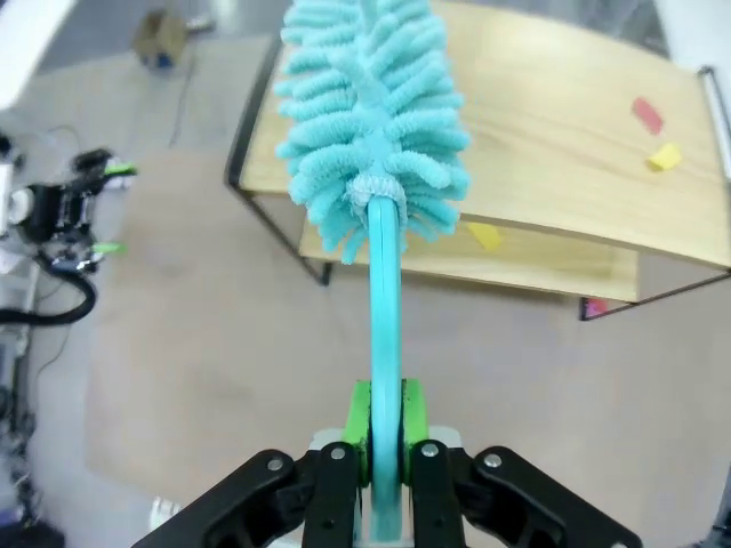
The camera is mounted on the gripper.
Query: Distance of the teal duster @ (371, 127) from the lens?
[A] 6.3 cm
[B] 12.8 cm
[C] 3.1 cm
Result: B
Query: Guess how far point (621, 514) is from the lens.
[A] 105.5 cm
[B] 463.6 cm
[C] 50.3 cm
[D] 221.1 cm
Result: C
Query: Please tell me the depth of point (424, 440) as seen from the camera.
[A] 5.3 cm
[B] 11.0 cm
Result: B
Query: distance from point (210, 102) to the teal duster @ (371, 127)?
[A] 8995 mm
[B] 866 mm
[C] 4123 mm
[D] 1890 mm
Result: D
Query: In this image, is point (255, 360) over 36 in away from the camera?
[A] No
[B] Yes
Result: A
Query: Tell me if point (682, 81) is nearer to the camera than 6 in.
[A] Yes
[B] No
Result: B
